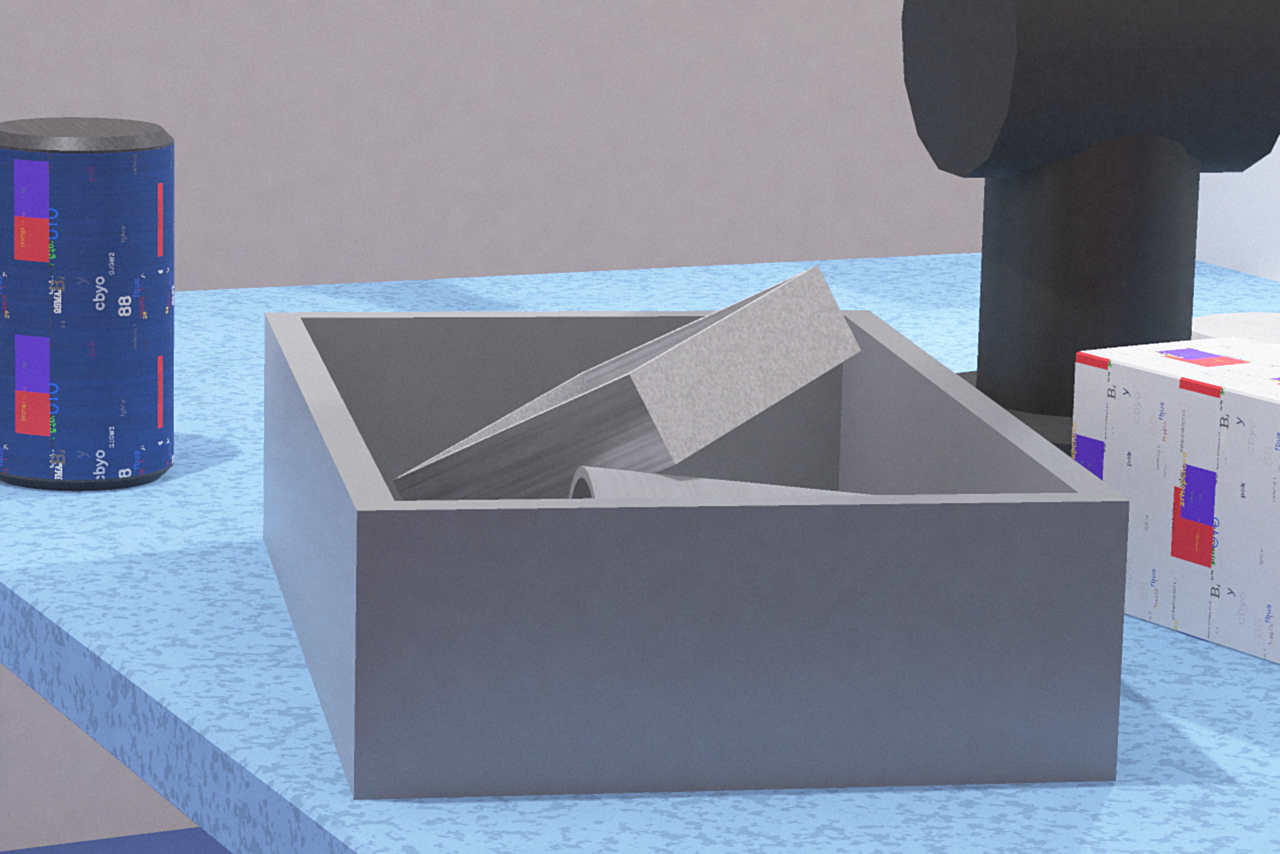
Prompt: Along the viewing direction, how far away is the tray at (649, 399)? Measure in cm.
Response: about 106.2 cm

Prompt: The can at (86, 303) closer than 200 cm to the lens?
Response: yes

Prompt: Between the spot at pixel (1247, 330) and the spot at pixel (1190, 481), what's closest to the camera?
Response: the spot at pixel (1190, 481)

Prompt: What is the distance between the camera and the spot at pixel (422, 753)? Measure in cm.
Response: about 100.3 cm

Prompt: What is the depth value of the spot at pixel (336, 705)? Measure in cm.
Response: about 104.6 cm

